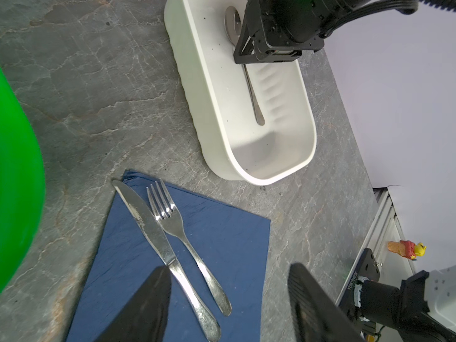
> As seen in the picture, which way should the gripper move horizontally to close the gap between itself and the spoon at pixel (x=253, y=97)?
right
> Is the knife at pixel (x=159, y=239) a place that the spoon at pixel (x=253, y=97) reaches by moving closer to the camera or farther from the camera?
closer
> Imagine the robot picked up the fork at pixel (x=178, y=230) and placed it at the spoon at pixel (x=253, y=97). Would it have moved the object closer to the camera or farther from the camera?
farther
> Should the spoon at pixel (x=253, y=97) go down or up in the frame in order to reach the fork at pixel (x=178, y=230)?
down
